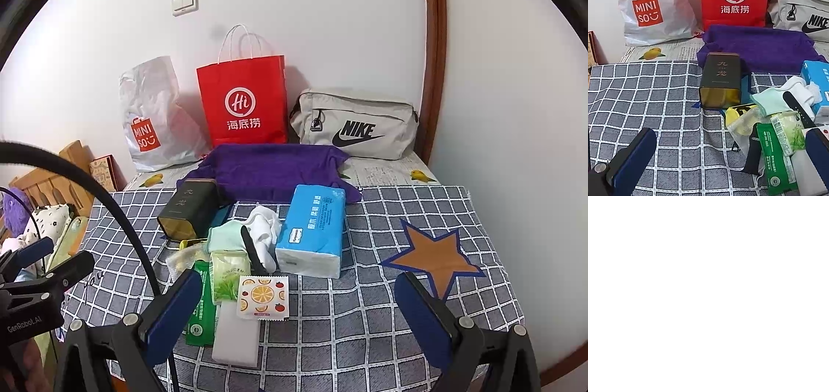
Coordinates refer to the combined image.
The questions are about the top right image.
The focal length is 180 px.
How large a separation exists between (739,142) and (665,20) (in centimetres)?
40.5

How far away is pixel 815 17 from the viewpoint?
1.641 ft

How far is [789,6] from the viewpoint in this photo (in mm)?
519

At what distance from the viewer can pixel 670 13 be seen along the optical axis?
47.2cm

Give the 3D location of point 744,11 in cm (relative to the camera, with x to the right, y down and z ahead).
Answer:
(11.8, -29.2, 53.9)

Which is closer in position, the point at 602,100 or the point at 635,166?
the point at 635,166

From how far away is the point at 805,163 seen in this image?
0.24 m

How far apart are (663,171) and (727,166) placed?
10.7cm

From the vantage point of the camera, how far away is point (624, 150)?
86 millimetres

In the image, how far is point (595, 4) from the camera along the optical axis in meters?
0.60

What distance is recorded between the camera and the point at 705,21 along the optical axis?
58.1 cm

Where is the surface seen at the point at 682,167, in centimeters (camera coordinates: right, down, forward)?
(-4.5, 11.5, 28.0)

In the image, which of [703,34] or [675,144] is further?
[703,34]

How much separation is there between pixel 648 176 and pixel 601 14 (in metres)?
0.73

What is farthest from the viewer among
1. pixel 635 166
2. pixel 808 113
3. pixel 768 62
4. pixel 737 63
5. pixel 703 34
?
pixel 703 34

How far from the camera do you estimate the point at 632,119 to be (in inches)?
13.86

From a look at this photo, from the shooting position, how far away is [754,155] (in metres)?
0.27

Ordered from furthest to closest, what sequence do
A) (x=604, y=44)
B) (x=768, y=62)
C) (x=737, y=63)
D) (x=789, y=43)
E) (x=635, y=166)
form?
(x=604, y=44) > (x=789, y=43) > (x=768, y=62) > (x=737, y=63) > (x=635, y=166)

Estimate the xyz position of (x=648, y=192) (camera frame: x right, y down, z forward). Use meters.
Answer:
(-0.101, 0.156, 0.250)

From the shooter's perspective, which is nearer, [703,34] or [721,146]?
[721,146]

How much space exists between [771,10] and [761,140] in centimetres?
50.0

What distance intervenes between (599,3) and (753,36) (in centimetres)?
67.5

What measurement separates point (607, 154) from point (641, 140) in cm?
26.3
